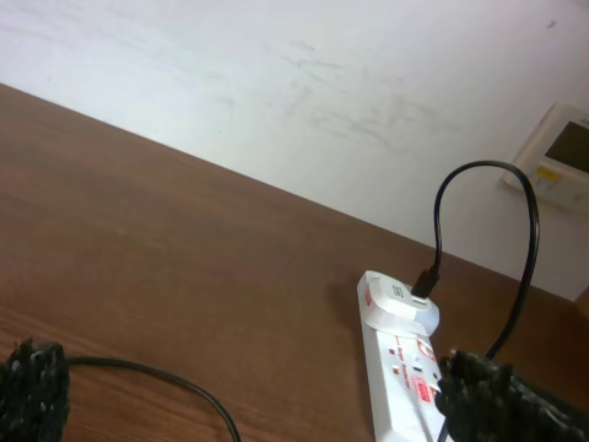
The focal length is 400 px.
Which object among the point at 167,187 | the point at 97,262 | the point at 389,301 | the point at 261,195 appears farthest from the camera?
the point at 261,195

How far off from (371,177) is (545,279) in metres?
0.349

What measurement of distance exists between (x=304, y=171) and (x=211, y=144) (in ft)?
0.490

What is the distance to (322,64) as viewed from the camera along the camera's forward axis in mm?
545

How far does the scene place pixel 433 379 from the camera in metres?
0.347

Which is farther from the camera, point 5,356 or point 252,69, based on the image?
point 252,69

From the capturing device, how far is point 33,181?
401 mm

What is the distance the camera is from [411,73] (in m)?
0.548

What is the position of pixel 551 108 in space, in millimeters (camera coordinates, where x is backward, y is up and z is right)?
(-564, 152, 346)

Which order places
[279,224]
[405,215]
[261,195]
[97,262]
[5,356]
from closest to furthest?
1. [5,356]
2. [97,262]
3. [279,224]
4. [261,195]
5. [405,215]

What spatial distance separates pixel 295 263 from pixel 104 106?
0.381 m

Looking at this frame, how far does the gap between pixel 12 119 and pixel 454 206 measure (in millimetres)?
644

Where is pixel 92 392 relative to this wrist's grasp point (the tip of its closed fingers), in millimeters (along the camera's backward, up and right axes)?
(-150, -75, -121)

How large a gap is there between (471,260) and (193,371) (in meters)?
0.540

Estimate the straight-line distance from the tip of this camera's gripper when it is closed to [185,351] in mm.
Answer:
230

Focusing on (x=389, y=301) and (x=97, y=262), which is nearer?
(x=97, y=262)

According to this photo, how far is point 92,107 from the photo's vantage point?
0.580 meters

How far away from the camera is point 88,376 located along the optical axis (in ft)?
0.828

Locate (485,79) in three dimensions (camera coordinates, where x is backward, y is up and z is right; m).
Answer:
(-0.549, 0.189, 0.253)

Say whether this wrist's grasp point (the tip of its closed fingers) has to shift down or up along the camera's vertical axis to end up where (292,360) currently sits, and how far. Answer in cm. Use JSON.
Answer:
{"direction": "down", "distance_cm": 8.4}

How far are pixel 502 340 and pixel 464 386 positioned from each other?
19.3cm

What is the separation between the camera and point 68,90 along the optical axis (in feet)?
1.868

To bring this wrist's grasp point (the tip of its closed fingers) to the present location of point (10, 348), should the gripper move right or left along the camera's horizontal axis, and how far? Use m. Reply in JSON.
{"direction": "left", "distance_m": 0.178}

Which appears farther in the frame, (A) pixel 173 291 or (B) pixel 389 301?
(B) pixel 389 301

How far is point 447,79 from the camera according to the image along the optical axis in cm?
55.0

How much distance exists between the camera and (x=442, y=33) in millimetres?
525

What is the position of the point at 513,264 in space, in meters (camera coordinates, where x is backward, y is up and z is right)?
(-0.682, -0.072, 0.358)
